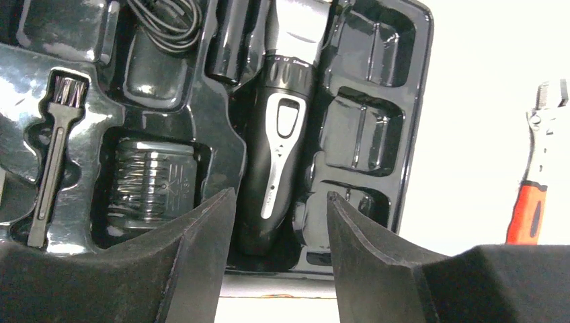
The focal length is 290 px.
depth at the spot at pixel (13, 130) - 5.1 inches
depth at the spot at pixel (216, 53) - 6.4 inches
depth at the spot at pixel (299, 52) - 7.0 inches
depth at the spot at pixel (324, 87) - 7.3 inches
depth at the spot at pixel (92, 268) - 1.8 inches
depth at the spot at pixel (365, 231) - 3.6 inches
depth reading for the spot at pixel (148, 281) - 2.4 inches
